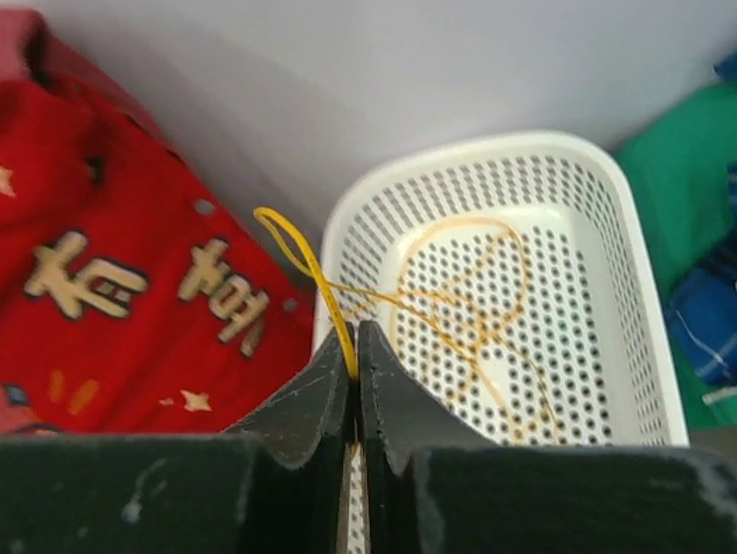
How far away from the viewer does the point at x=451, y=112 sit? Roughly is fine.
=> around 42 cm
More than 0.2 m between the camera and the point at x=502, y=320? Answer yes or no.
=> yes
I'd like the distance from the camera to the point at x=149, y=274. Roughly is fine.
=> around 37 cm
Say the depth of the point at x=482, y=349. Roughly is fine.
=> around 46 cm
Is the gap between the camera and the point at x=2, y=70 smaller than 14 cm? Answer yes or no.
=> no
